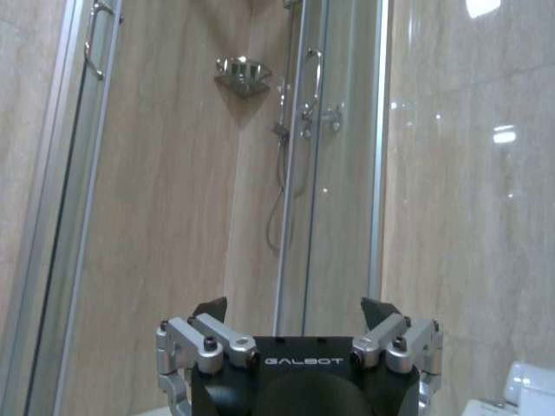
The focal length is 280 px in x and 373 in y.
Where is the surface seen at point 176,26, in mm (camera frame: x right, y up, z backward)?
(-516, 685, -1389)

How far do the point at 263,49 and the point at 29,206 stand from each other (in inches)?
48.55

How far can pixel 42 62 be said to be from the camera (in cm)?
100.9

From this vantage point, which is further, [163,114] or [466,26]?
[163,114]

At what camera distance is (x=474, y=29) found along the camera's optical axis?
2.947 feet

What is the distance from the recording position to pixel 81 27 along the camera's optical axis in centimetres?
105.2

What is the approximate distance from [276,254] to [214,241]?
1.303 feet

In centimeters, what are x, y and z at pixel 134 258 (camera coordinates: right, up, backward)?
(-63.5, -15.7, -122.0)

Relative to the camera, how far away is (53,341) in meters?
0.660

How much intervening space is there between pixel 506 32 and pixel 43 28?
1546 mm

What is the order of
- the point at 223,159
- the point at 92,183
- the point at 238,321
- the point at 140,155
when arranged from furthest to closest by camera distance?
the point at 223,159 → the point at 238,321 → the point at 140,155 → the point at 92,183

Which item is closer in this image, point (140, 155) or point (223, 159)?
point (140, 155)

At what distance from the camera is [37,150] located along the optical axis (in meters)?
0.992

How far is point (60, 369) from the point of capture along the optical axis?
0.646m

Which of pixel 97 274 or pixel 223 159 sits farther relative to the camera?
pixel 223 159

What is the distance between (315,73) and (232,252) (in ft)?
3.076

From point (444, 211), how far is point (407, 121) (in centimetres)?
27.2

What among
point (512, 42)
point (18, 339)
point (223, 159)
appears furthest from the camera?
point (223, 159)

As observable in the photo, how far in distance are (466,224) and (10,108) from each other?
1490 mm

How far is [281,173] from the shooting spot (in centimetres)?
135.6

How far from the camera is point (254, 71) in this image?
1.561 m

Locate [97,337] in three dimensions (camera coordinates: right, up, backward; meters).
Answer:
(-0.721, -0.375, -1.098)

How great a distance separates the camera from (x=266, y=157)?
1474 mm
